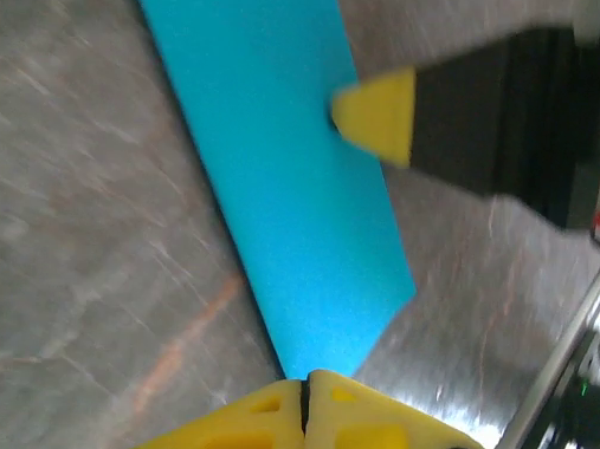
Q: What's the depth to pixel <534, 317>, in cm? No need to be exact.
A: Maybe 36 centimetres.
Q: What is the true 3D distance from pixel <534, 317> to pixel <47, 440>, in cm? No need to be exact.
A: roughly 34 centimetres
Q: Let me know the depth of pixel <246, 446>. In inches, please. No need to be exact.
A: I'd say 3 inches.
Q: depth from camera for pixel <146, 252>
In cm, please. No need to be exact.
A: 14 centimetres.
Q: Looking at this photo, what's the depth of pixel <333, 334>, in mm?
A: About 194 millimetres.
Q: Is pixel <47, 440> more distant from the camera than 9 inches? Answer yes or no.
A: no
